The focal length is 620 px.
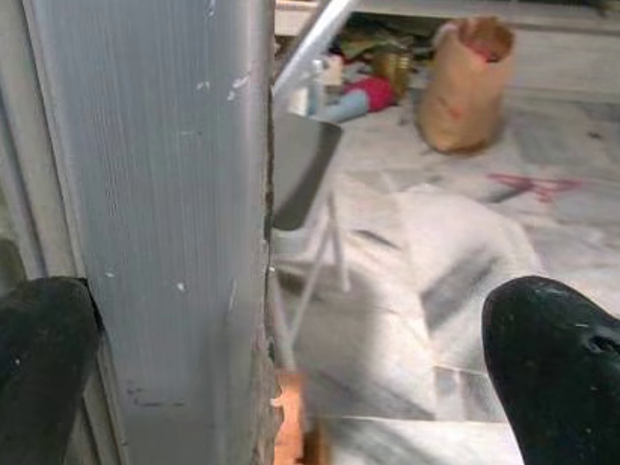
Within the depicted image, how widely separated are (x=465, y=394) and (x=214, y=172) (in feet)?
3.56

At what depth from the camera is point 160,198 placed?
90 mm

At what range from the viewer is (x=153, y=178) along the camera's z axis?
0.289ft

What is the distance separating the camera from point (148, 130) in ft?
0.28

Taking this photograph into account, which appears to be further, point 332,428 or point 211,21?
point 332,428

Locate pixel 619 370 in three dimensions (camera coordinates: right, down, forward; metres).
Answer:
(0.035, 0.016, 0.072)

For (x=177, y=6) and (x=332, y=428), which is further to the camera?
(x=332, y=428)

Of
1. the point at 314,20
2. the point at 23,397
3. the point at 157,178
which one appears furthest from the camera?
the point at 314,20

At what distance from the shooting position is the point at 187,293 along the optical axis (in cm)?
10.1

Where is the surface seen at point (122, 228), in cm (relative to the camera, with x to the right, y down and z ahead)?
(-2.9, -0.1, 9.2)

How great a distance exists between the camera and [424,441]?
3.304 feet

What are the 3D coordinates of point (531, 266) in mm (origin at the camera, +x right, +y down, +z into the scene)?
(495, 79, 1432)

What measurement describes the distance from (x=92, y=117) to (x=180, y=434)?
0.07m

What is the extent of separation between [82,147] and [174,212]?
0.02 metres

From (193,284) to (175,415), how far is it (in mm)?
34

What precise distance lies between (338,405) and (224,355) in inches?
38.27

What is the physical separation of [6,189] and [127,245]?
2.1cm

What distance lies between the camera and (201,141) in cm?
8.7

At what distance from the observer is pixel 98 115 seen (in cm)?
8.2

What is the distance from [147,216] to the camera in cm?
9.2

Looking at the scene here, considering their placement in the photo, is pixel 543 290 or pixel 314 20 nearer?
pixel 543 290

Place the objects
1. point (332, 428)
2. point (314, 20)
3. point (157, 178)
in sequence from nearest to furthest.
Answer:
point (157, 178), point (314, 20), point (332, 428)

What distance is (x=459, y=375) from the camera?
3.708 feet
